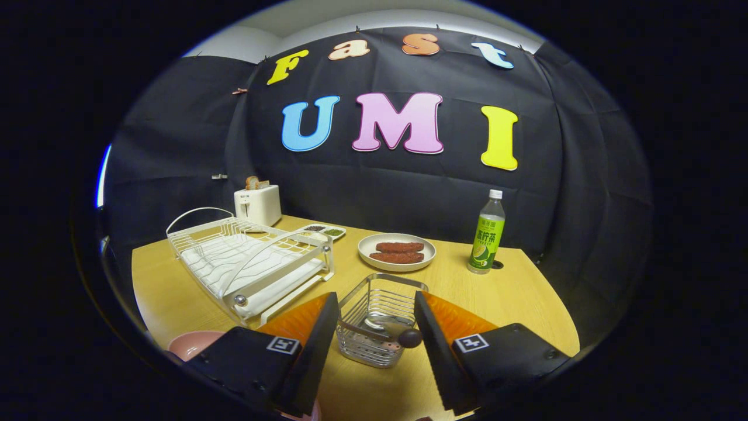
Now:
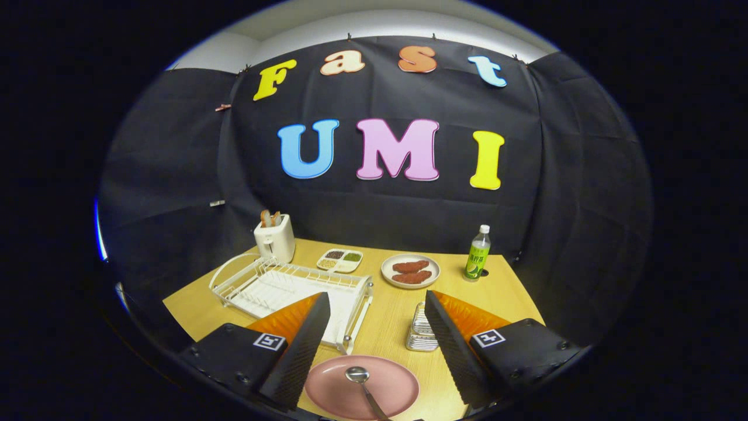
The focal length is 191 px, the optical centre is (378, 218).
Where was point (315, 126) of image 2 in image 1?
[317, 102]
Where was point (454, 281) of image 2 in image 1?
[455, 270]
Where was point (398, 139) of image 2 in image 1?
[398, 111]
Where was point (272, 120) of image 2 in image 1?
[279, 100]
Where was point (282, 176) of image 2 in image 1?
[281, 150]
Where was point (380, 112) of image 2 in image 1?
[381, 87]
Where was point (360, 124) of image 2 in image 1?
[359, 98]
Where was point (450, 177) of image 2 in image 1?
[457, 153]
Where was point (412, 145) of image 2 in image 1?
[413, 116]
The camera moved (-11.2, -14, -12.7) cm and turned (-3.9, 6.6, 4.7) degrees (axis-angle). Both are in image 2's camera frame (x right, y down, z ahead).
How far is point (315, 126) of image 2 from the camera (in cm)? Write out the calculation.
In image 1: (317, 102)
Lens distortion: too large to triangulate
Depth by eye ≈ 72.2 cm
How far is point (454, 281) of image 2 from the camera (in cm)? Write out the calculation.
In image 1: (455, 270)
Lens distortion: too large to triangulate
Depth by eye ≈ 56.2 cm
